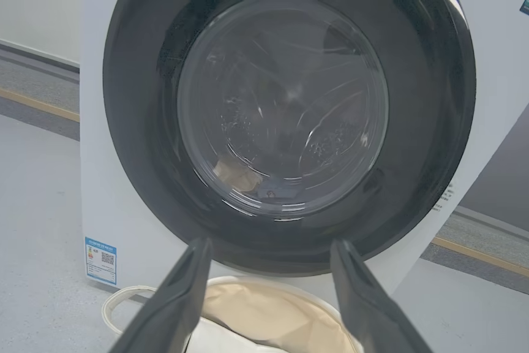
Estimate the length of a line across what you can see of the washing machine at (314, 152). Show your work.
Real size ≈ 64.7 cm
Endpoints: (81, 152), (493, 152)
Size in pixels = 493 − 81 = 412 px
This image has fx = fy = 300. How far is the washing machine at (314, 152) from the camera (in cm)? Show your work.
Distance from the camera = focal length × real size ÷ size in pixels = 300 × 64.7 ÷ 412 = 47.1 cm
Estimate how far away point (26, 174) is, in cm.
96.9
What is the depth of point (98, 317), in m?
0.63
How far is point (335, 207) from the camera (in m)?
0.48
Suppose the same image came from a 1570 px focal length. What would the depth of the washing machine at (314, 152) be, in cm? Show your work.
Distance from the camera = focal length × real size ÷ size in pixels = 1570 × 64.7 ÷ 412 = 246.6 cm
